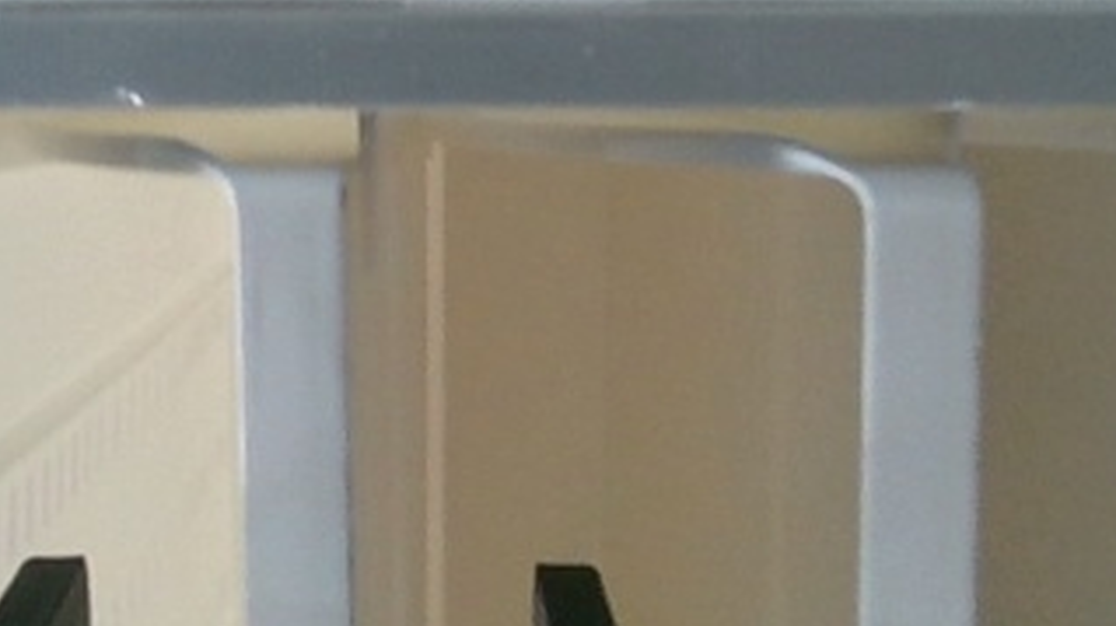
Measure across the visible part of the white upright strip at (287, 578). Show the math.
Physical size ≈ 1.1 cm
Edges: (249, 580), (347, 577)
Size in the image = √((347 − 249)² + (580 − 577)²) = 98 px
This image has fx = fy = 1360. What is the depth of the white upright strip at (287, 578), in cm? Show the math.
Distance = focal length × physical size ÷ size in the image = 1360 × 1.1 ÷ 98 = 15.3 cm
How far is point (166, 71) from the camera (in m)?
0.139
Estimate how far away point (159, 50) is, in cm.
13.8
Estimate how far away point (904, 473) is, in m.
0.144
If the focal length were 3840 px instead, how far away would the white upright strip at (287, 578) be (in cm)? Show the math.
Distance = focal length × physical size ÷ size in the image = 3840 × 1.1 ÷ 98 = 43.1 cm
